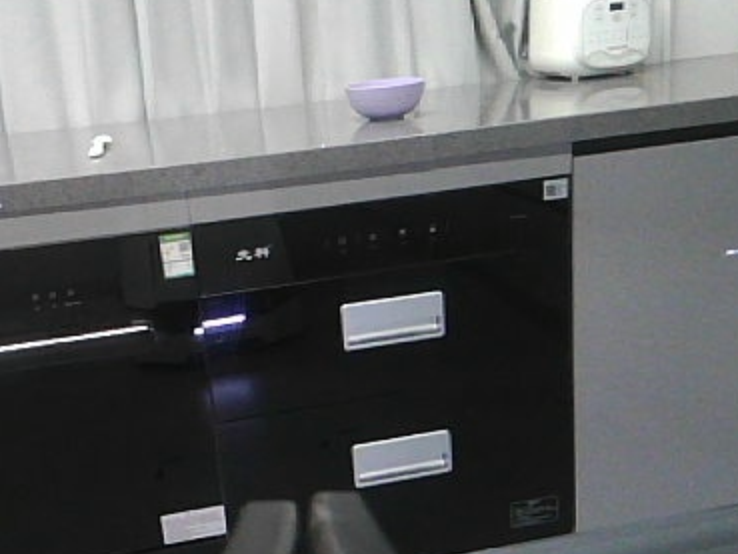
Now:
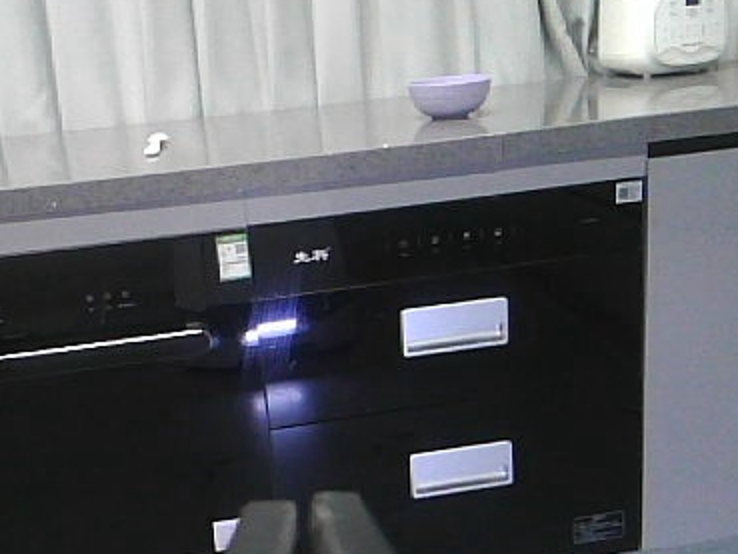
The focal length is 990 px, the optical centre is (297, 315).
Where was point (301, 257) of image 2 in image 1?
[243, 254]
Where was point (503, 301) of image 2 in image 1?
[438, 294]
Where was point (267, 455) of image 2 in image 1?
[215, 449]
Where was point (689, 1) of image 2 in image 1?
[613, 6]
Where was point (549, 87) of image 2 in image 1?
[483, 89]
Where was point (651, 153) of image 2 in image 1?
[575, 151]
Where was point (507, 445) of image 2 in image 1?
[445, 434]
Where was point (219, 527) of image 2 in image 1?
[167, 520]
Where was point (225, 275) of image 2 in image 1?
[169, 272]
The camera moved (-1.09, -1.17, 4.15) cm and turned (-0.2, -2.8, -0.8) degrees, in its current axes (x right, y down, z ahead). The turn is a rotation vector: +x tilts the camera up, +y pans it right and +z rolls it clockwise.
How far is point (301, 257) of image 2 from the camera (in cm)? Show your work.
Same point in image 1: (243, 254)
Lens distortion: small
Without the rotation = (243, 254) rotated by (0.2, 2.8, 0.8) degrees = (292, 250)
Shift in x = 292 - 301 = -9 px, too small to triangulate
Estimated depth ~ 139.6 cm
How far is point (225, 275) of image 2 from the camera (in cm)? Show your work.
Same point in image 1: (169, 272)
Lens distortion: small
Without the rotation = (169, 272) rotated by (0.2, 2.8, 0.8) degrees = (219, 267)
Shift in y = 267 - 275 = -8 px, too small to triangulate
Estimated depth ~ 138.5 cm
